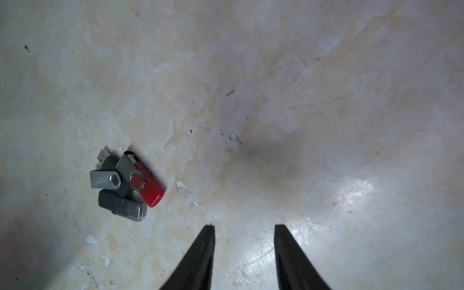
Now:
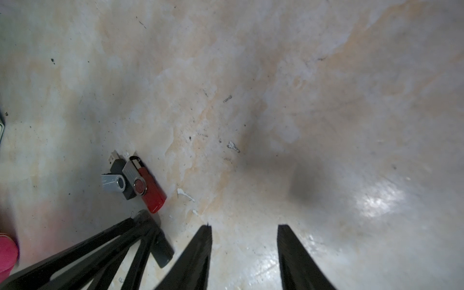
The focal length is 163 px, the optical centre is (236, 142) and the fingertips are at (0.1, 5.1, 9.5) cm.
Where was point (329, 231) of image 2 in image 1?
[324, 211]
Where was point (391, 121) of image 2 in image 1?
[375, 114]
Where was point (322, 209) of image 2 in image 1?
[317, 192]
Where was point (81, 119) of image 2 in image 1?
[63, 112]
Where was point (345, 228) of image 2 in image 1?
[337, 207]
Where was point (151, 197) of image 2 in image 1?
[149, 191]
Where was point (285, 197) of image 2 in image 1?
[284, 183]
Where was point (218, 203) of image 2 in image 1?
[219, 194]
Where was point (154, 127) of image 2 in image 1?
[152, 121]
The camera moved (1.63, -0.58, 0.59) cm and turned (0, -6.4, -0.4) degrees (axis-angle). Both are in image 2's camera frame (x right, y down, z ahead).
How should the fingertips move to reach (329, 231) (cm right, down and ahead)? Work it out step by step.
In image 1: (324, 211)
Lens distortion: small
Corrected for the turn = (324, 211) rotated by (0, 6.4, 0.4) degrees = (349, 217)
Parallax in x = 349 - 329 = 20 px
Pixels from centre = 349 - 236 = 113 px
Depth = (focal length * move right - pixels from centre * move ahead) / parallax = (163 * 1.63 - 113 * 0.59) / 20 = (265.69 - 66.67) / 20 = 199.02 / 20 = 10.0 cm
Right of the camera ≈ 5.7 cm
Down from the camera ≈ 5.1 cm
From the fingertips = (right, down, depth) - fingertips = (5.7, 5.1, 10.0) - (0.1, 5.1, 9.5) = (5.6, 0.0, 0.5) cm
Would the fingertips close on that exact spot? no
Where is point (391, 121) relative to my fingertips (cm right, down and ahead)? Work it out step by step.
In image 1: (375, 114)
Lens distortion: small
Corrected for the turn = (375, 114) rotated by (0, 6.4, 0.4) degrees = (410, 112)
Parallax in x = 410 - 391 = 19 px
Pixels from centre = 410 - 236 = 174 px
Depth = (focal length * move right - pixels from centre * move ahead) / parallax = (163 * 1.63 - 174 * 0.59) / 19 = (265.69 - 102.66) / 19 = 163.03 / 19 = 8.6 cm
Right of the camera = (x - centre x) * depth / focal length = (391 - 236) * 8.6 / 163 = 8.2 cm
Down from the camera = (y - centre y) * depth / focal length = (121 - 142) * 8.6 / 163 = -1.1 cm
From the fingertips = (right, down, depth) - fingertips = (8.2, -1.1, 8.6) - (0.1, 5.1, 9.5) = (8.1, -6.2, -0.9) cm
Would the fingertips close on that exact spot? no
